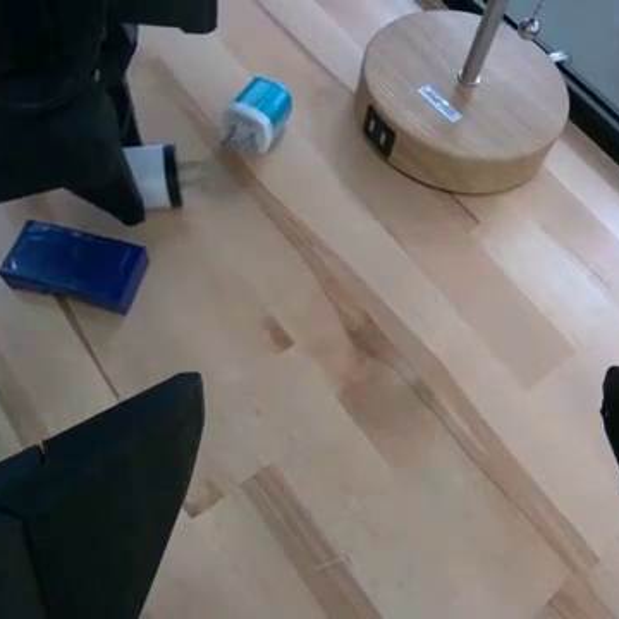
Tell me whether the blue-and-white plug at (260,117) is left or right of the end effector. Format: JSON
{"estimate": "left"}
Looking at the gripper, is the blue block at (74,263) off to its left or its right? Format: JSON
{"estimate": "left"}
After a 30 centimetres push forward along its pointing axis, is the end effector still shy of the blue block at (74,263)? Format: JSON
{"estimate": false}
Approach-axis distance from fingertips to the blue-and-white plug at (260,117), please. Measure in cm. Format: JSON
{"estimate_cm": 24.9}
